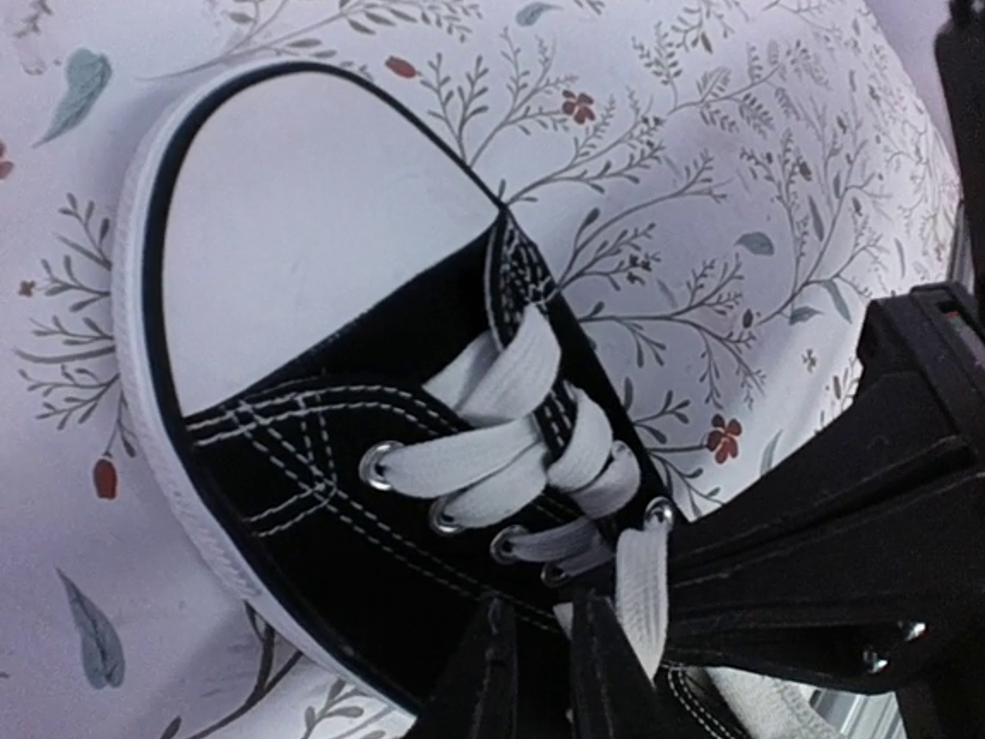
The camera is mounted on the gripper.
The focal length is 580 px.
- What's the lateral misalignment of the shoe located at (386, 434) relative to the jaws, in inches? Reply in plain English.
- The lateral offset of the shoe located at (386, 434) from the gripper fingertips is 1.0in to the left.
- My camera shows the shoe located at (386, 434); should I move up or down in this frame to point straight at it? Reply in plain English.
- To point right at the shoe located at (386, 434), the image-frame shift for the gripper is up.
